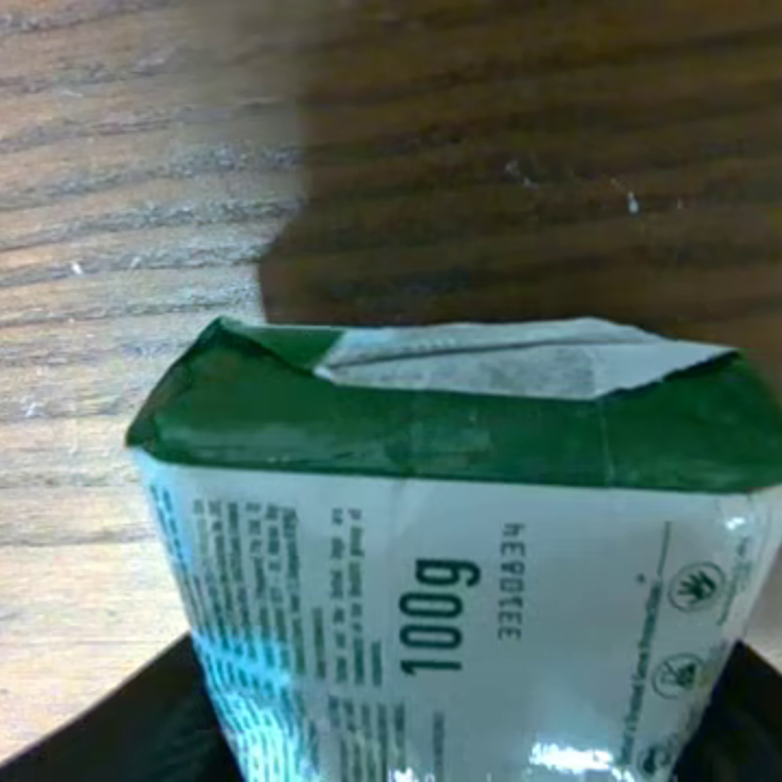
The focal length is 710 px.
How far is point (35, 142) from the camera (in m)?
0.072
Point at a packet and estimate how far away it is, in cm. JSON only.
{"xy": [476, 507], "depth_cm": 5.5}
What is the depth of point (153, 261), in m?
0.077
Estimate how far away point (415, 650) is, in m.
0.061
